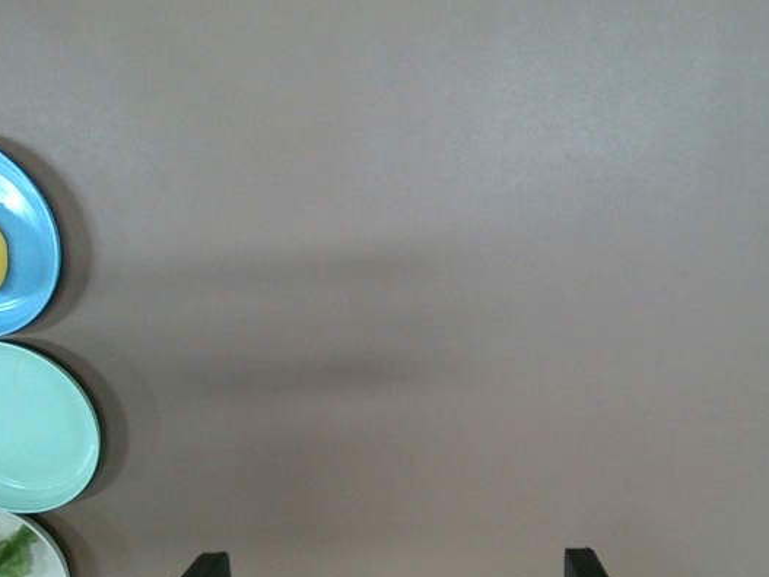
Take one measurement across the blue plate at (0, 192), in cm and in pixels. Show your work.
Actual size: about 16.4 cm
Opposite edges: (13, 162), (13, 330)
Size in the image = 330 - 162 = 168 px
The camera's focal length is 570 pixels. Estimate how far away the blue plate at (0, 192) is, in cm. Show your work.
Distance = focal length * actual size / size in the image = 570 * 16.4 / 168 = 55.6 cm
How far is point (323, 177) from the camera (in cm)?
52.9
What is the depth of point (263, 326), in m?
0.57
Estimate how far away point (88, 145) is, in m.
0.53
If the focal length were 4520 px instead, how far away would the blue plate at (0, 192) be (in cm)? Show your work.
Distance = focal length * actual size / size in the image = 4520 * 16.4 / 168 = 441.2 cm
